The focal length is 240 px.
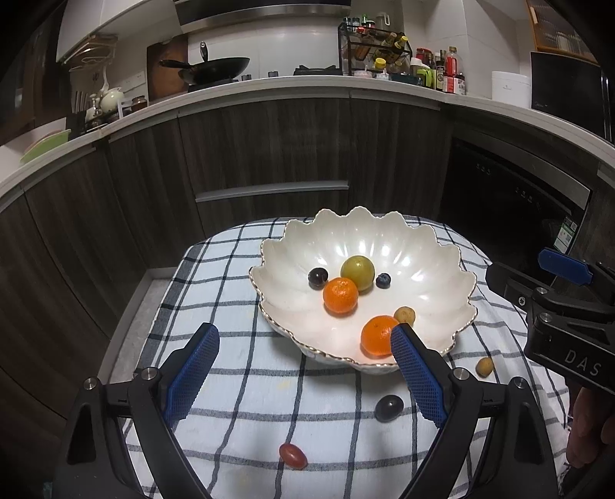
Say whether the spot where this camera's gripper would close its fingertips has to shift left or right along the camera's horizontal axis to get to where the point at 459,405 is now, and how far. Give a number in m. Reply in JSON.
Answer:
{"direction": "right", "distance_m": 0.048}

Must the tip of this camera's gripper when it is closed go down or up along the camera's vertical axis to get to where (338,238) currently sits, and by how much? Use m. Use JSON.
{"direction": "up", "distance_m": 0.072}

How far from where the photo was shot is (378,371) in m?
0.184

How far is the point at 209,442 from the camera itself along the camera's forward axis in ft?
0.542

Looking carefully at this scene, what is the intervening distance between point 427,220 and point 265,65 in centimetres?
113.8

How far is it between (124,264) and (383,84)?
1.212m

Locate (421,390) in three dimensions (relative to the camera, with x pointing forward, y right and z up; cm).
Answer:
(7.2, 4.5, -4.9)

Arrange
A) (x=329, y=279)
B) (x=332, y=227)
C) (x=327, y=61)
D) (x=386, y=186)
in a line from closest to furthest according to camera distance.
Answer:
1. (x=329, y=279)
2. (x=332, y=227)
3. (x=386, y=186)
4. (x=327, y=61)

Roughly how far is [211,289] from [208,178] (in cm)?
59.2

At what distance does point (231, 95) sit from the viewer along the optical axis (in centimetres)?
59.1

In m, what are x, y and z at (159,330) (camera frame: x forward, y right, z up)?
(0.267, -0.196, -0.094)

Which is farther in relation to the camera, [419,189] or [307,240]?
[419,189]

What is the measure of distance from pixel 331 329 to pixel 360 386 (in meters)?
0.078

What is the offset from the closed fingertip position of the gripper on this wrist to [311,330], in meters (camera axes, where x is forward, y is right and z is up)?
(0.137, 0.008, -0.046)

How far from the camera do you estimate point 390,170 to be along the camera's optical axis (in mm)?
795

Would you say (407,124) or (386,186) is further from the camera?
(386,186)

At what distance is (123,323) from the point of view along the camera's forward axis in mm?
759

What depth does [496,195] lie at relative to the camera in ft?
1.676

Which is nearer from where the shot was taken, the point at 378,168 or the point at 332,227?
the point at 332,227

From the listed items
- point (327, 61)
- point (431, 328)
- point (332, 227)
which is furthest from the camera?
point (327, 61)

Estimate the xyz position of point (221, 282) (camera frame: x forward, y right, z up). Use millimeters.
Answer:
(347, -128, -33)

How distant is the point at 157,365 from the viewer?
0.229 meters

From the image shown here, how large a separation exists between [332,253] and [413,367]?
0.298 m

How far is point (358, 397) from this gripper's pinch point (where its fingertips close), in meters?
0.141

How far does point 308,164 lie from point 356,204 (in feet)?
0.807

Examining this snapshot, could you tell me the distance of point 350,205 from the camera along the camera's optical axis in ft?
2.892

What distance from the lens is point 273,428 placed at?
0.184 m
